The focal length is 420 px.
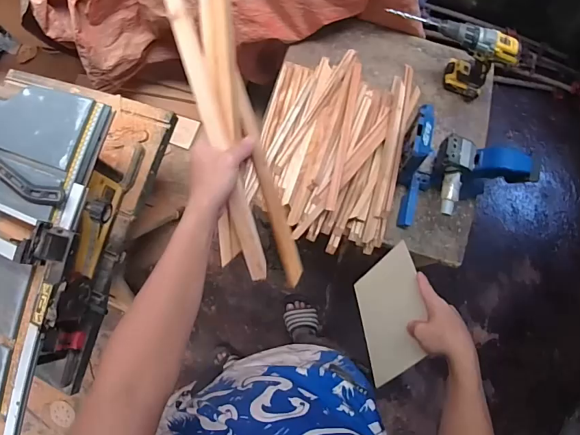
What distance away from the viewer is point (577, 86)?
1.623 metres

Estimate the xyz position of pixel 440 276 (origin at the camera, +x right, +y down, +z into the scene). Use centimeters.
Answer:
(61.5, 24.4, 162.7)

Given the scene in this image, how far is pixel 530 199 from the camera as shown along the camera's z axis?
163.3cm

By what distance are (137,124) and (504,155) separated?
0.932 meters

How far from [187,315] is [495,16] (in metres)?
1.938

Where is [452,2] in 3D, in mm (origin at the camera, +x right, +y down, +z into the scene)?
(805, -981, 1698)

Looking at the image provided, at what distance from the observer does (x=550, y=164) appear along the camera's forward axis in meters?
1.692

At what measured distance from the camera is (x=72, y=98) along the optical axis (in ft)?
2.363

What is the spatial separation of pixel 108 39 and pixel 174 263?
3.331ft

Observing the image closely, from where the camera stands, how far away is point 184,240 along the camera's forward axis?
1.557 ft

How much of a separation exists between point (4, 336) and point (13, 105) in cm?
48.6

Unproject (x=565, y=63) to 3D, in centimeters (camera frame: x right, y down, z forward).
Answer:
(145.2, -72.8, 172.3)

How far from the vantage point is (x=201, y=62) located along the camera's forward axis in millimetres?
503

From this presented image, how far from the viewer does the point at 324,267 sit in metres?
1.592

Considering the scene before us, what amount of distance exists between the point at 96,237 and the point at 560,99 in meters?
2.080

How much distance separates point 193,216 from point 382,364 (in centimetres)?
39.6

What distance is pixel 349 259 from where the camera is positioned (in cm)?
158.0

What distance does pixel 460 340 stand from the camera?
527 mm
